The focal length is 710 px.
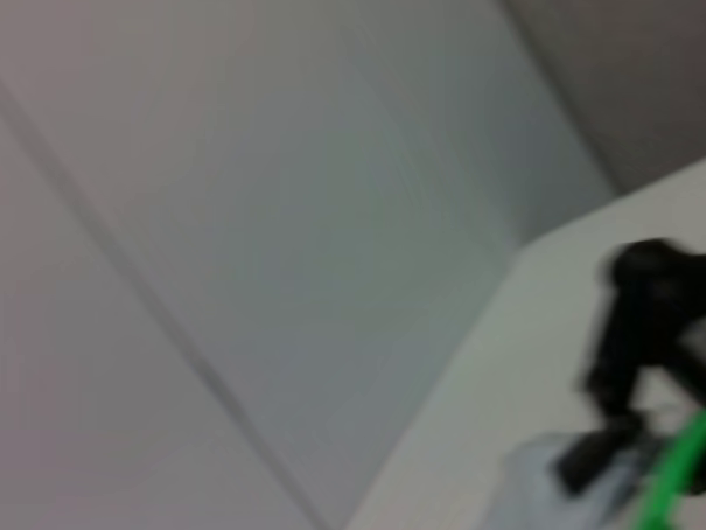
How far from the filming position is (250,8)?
693 millimetres

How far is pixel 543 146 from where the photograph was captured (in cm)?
97.9

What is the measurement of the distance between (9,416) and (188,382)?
0.129 m

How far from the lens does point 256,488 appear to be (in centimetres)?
57.0

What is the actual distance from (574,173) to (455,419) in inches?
19.84

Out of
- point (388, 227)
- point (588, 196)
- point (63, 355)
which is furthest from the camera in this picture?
point (588, 196)

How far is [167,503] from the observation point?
52.2cm

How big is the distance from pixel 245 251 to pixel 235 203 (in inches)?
1.73

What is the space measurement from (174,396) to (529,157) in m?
0.600

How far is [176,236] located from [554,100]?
0.662 metres

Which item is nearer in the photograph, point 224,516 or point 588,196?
point 224,516

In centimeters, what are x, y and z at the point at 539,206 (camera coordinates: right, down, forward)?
(24.5, -7.8, 93.8)

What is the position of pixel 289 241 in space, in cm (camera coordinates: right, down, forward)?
(-5.8, -2.2, 65.5)

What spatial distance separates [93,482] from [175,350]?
11.1 cm

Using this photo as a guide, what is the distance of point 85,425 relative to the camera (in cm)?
49.9

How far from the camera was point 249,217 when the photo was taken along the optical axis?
63.2 cm

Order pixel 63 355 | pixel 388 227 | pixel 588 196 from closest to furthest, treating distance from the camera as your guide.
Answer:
pixel 63 355
pixel 388 227
pixel 588 196

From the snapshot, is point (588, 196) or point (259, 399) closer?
point (259, 399)

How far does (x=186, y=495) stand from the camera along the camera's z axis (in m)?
0.532

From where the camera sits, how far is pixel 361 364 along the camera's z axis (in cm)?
67.2

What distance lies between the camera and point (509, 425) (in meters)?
0.589

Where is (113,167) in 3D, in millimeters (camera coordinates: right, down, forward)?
(-188, -77, 561)

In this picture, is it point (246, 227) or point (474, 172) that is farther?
point (474, 172)
